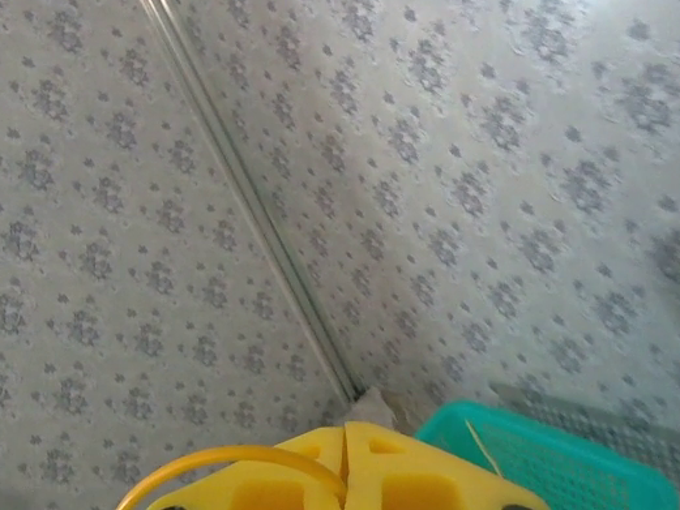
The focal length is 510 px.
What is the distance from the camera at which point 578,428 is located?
1.915ft

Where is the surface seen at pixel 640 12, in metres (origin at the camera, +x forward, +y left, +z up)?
(0.330, -0.196, 0.158)

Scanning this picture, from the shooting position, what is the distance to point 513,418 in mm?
567

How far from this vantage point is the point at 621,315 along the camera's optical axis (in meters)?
0.464

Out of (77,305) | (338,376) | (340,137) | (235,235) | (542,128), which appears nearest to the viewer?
(542,128)

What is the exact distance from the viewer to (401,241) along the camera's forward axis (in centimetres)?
62.3

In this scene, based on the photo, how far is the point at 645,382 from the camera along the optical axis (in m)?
0.487

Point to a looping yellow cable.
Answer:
[219, 455]

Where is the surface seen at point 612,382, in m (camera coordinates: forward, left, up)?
(0.515, -0.277, -0.130)

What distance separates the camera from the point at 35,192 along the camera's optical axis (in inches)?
23.81

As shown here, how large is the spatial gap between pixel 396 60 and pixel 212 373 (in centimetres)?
51.8

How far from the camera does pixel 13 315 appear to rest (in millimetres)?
595

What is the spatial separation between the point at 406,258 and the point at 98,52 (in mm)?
468

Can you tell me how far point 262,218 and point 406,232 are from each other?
27.2 cm

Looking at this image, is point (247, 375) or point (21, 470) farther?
point (247, 375)

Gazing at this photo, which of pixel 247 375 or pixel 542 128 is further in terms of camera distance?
pixel 247 375

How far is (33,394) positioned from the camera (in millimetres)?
610

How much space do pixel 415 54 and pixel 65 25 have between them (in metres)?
0.442
